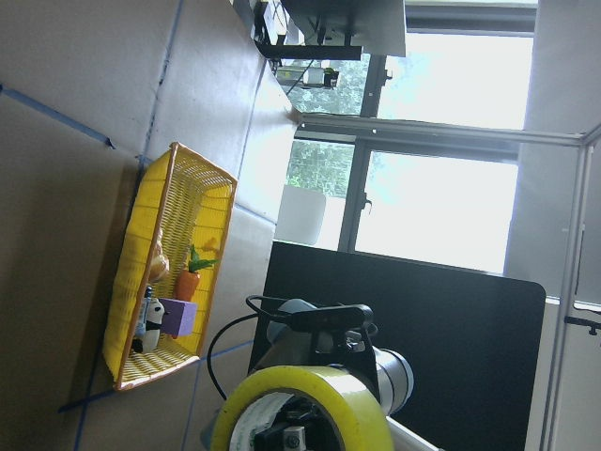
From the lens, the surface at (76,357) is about 64.9 cm away.
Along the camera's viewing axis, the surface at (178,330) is 79.8 cm out.
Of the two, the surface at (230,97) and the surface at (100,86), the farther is the surface at (230,97).
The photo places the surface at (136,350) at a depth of 75.6 cm.
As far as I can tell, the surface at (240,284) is 128.5 cm from the camera.
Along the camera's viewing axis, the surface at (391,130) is 142.3 cm out.
